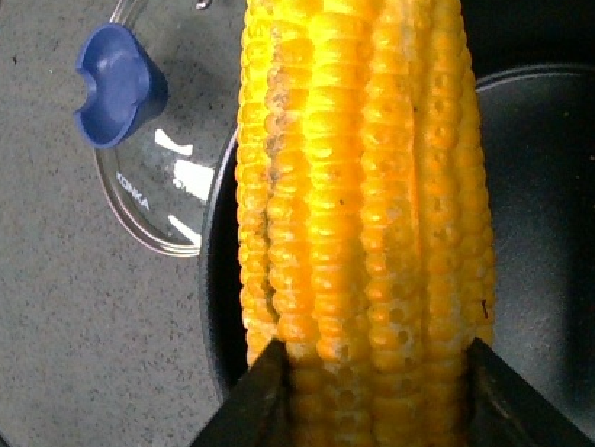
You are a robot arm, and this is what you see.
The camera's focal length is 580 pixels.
The lid @ (185,6): how far in front of the fingers, along the direction the hand points? Answer: Roughly 27.3cm.
How much should the claw move across and up or down to aim at the lid @ (185,6)? Answer: 8.2cm left and 1.0cm up in the gripper's frame.
